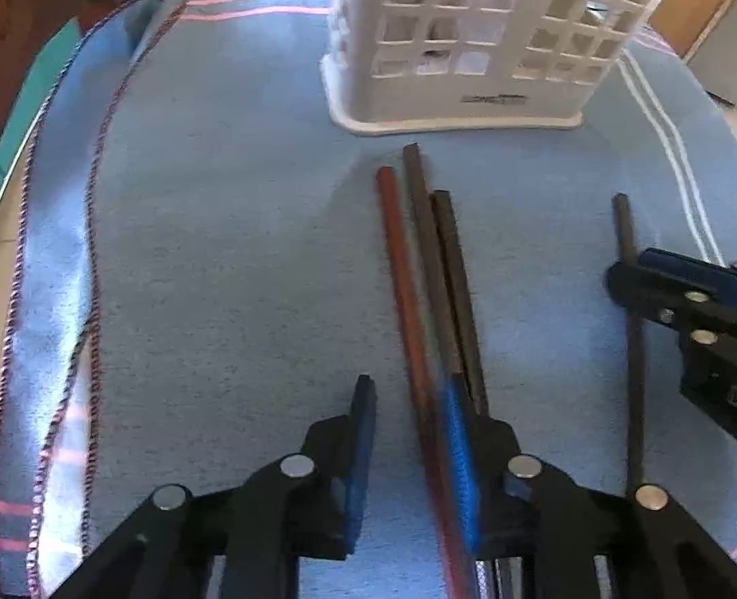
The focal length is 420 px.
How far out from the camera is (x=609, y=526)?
6.3 centimetres

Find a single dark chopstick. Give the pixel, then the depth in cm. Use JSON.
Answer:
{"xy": [627, 227], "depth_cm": 16.4}

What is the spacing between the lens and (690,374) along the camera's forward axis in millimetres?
86

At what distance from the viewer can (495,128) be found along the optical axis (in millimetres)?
181

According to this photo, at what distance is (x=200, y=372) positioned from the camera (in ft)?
0.40

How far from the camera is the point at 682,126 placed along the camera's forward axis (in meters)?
0.19

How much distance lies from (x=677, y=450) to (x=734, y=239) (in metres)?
0.13

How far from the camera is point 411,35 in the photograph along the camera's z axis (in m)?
0.13

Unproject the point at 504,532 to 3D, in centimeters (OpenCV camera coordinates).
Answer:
(2.4, 4.4, 6.6)

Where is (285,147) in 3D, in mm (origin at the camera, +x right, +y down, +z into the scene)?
(-34, -61, 160)

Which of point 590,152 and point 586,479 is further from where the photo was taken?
point 590,152

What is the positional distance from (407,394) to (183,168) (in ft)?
0.38

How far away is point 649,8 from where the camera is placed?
11.5 centimetres

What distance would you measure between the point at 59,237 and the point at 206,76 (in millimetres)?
97

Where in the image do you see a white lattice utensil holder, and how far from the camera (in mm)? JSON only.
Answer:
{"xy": [480, 16], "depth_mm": 123}

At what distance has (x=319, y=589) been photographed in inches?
4.07

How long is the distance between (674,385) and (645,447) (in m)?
0.03

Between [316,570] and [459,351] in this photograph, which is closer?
[316,570]

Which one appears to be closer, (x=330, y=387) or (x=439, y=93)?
(x=330, y=387)
